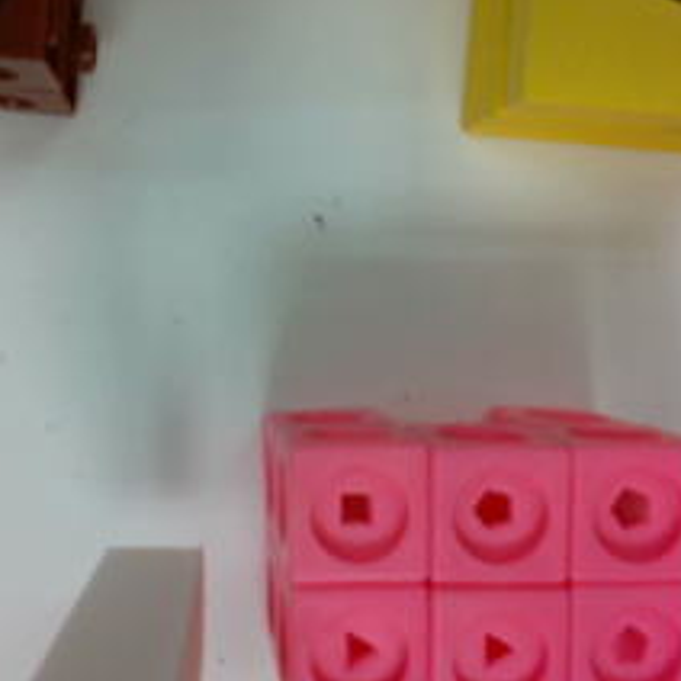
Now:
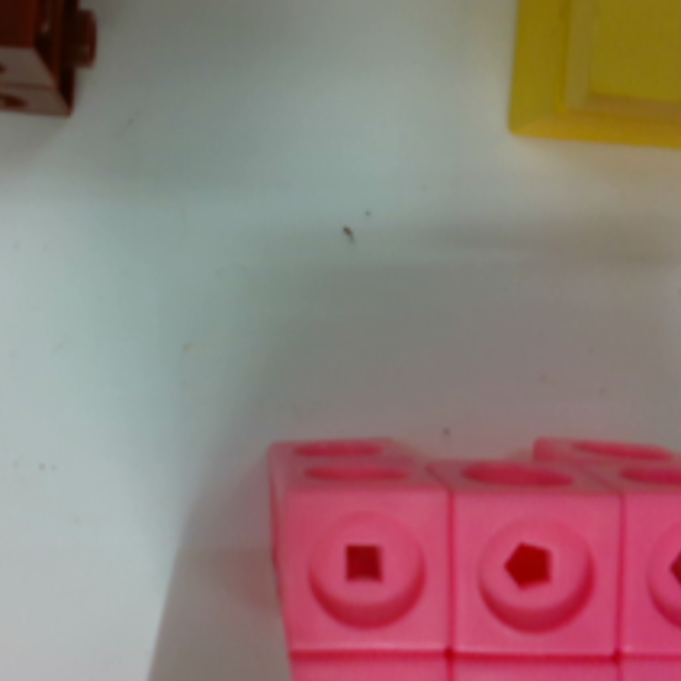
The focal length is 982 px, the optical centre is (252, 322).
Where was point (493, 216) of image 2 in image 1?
[448, 206]
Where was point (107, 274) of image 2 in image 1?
[106, 256]
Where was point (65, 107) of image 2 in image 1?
[70, 108]
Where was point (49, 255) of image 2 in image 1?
[55, 239]
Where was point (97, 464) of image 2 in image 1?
[97, 424]
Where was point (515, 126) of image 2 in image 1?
[467, 126]
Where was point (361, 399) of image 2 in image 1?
[331, 368]
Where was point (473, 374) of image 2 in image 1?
[431, 346]
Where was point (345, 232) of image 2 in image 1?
[316, 220]
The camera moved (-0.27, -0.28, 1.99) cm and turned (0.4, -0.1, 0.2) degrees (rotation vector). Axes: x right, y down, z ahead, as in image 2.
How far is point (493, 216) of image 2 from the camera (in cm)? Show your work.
In image 1: (448, 206)
Lens distortion: small
Without the rotation = (448, 206) rotated by (-0.4, 0.1, -0.2) degrees = (449, 212)
Shift in x = 449 - 493 = -44 px
Pixels from centre = 449 - 252 = 197 px
Depth = (focal length · move right - pixels from centre · move ahead) / shift = (982 · (-0.27) - 197 · 1.99) / (-44) = (-265.14 - 392.03) / (-44) = -657.17 / (-44) = 14.9 cm
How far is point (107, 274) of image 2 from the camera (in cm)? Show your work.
In image 1: (106, 256)
Lens distortion: small
Without the rotation = (106, 256) rotated by (-0.4, 0.1, -0.2) degrees = (108, 263)
Shift in y = 263 - 274 = -11 px
Pixels from centre = 263 - 322 = -59 px
Depth = (focal length · move down - pixels from centre · move ahead) / shift = (982 · (-0.28) - (-59) · 1.99) / (-11) = (-274.96 - (-117.41)) / (-11) = -157.55 / (-11) = 14.3 cm
